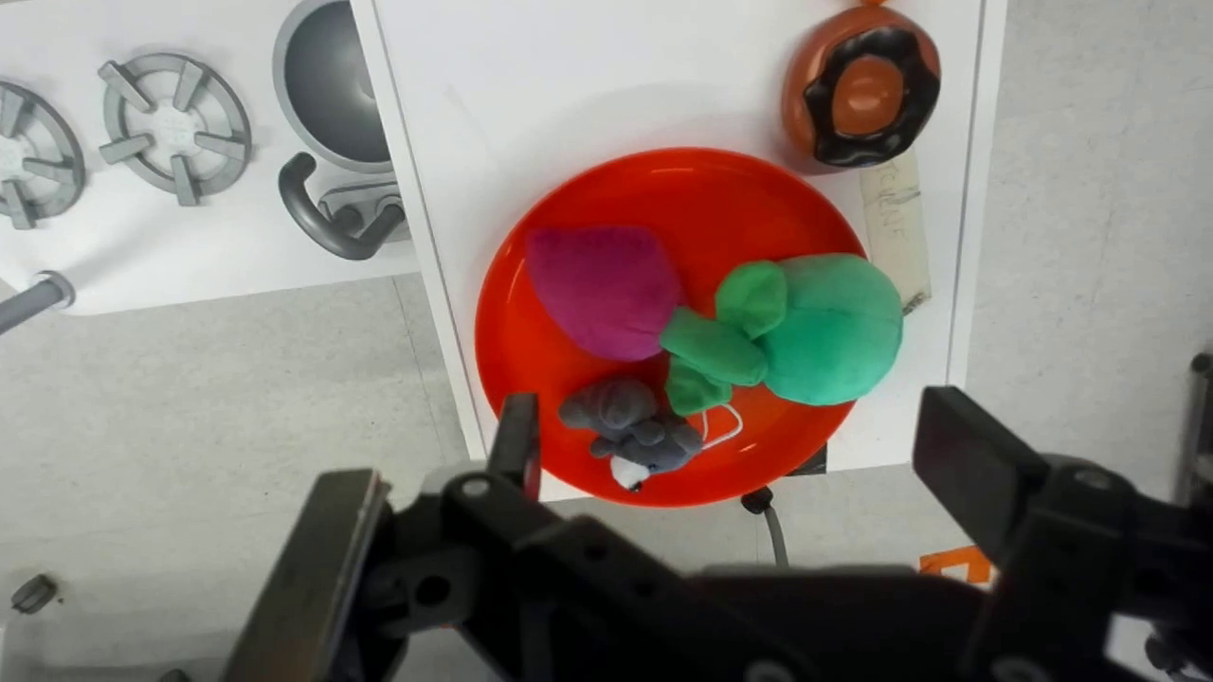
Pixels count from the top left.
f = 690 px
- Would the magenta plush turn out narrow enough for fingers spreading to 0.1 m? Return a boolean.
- true
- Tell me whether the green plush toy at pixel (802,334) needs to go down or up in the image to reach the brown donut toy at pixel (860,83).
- up
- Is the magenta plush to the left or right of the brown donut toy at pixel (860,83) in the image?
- left
